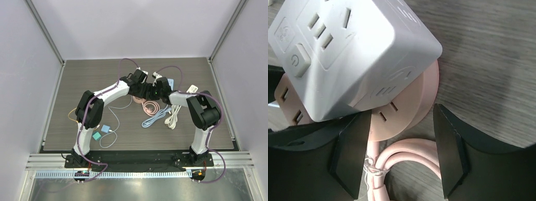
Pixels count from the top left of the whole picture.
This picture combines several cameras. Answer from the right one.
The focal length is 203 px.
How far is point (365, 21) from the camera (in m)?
0.076
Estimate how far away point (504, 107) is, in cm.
13.5
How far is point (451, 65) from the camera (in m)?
0.150
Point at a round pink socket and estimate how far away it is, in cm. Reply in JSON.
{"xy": [406, 102], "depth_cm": 13.6}
